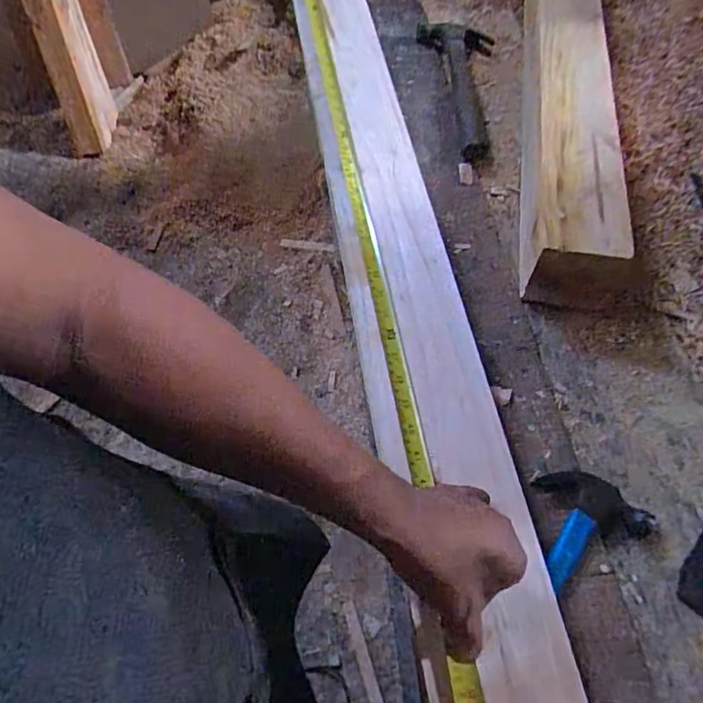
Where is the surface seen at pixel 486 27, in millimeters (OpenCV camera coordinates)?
(227, -546, 891)

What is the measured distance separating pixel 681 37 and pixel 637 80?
0.124 m

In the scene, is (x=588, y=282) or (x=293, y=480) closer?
(x=293, y=480)

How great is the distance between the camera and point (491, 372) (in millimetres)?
584

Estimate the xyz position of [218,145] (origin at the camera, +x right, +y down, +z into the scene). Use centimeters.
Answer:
(-46.0, -70.8, 179.6)

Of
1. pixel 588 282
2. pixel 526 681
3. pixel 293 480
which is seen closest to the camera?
pixel 293 480

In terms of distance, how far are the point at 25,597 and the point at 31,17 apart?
2019mm

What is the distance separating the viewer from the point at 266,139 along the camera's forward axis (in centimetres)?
176.3

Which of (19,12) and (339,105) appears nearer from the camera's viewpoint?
(339,105)

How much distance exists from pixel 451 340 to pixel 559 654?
27.6 cm

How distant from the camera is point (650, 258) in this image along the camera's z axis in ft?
2.198

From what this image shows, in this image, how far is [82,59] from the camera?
1.748m

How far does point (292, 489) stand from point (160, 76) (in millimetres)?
2160

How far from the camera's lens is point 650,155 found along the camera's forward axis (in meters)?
0.744

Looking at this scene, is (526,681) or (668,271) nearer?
(526,681)

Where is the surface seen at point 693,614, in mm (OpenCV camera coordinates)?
(295, 227, 469)

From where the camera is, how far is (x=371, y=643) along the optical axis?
43.78 inches

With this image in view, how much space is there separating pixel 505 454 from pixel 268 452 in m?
0.238

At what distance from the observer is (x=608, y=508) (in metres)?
0.495

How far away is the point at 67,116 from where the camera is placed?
1.853m

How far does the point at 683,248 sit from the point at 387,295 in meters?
0.403

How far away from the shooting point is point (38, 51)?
5.528 ft

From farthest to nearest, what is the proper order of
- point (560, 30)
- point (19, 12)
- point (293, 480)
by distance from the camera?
point (19, 12) → point (560, 30) → point (293, 480)
